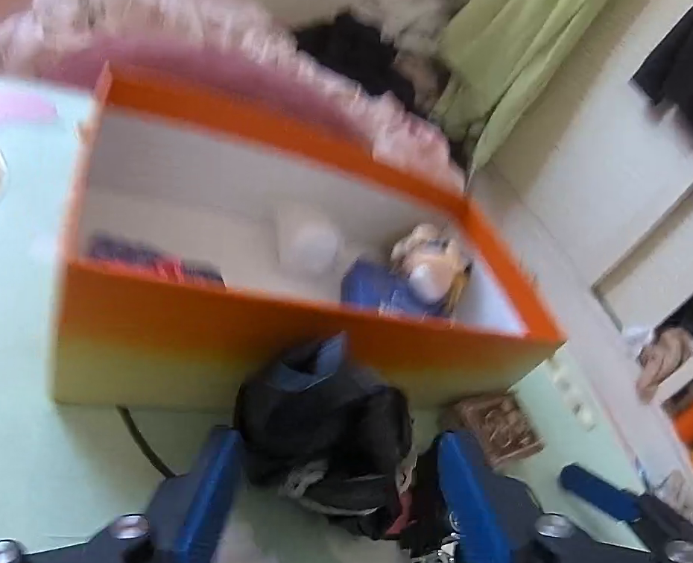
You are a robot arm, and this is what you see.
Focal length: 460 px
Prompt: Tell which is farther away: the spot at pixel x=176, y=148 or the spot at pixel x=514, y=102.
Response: the spot at pixel x=514, y=102

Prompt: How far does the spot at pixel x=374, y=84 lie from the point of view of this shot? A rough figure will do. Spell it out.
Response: one hundred twelve centimetres

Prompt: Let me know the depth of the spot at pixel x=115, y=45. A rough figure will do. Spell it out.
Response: thirty-three centimetres

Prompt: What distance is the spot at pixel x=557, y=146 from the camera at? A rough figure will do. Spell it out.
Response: one hundred eight centimetres

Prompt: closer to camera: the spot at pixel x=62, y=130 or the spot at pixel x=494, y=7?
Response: the spot at pixel x=62, y=130

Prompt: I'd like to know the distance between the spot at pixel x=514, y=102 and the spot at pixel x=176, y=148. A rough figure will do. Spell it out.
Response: one hundred six centimetres

